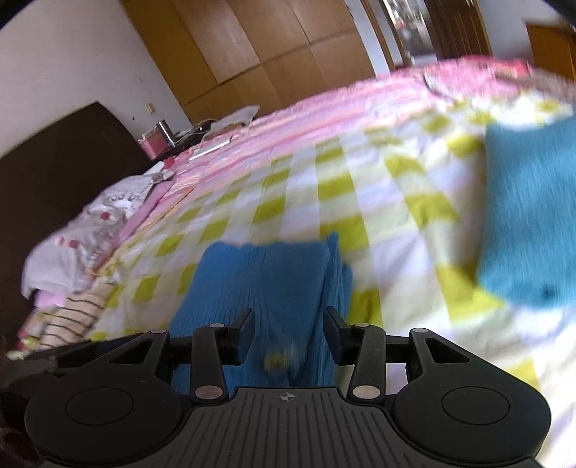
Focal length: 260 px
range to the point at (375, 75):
1859 mm
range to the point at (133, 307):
390 mm
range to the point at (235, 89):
2008 mm
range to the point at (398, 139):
436 mm
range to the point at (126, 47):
1461 mm
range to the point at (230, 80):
1952 mm
